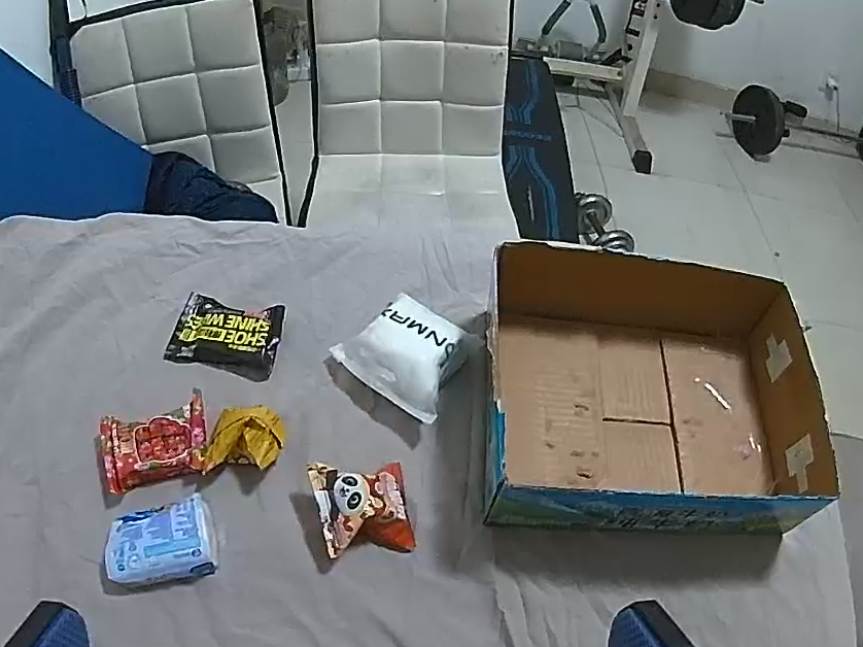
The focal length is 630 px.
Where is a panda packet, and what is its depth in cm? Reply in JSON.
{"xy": [356, 503], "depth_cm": 53.2}
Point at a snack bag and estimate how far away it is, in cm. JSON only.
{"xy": [163, 447], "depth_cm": 58.9}
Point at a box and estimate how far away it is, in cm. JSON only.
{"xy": [654, 392], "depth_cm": 61.8}
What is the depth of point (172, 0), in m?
0.950
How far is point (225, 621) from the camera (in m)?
0.524
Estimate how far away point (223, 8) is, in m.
0.960
